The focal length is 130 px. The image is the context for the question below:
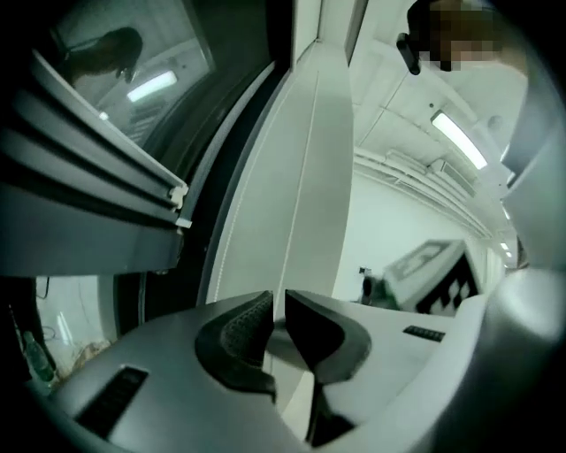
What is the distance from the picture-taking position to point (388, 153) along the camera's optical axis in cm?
153.0

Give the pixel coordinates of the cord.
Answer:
[300,188]

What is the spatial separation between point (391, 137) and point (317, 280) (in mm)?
2204

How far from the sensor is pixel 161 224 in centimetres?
15.1

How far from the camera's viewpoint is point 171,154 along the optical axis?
13.6 cm

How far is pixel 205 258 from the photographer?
20.3cm

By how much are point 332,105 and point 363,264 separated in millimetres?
1989

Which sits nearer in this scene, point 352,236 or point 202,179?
point 202,179

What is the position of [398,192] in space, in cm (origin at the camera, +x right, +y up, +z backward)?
(206.1, 61.0, -191.4)

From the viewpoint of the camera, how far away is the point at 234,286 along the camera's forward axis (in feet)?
0.754

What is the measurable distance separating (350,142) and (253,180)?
252mm

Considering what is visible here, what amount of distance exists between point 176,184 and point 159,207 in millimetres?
42

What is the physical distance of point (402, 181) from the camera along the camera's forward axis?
69.41 inches

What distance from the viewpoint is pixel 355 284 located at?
5.531 ft

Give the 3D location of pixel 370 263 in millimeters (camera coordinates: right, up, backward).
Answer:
(1297, -544, -1729)

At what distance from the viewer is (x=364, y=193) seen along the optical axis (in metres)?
1.936

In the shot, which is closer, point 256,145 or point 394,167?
point 256,145

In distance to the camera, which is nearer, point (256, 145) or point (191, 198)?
point (191, 198)
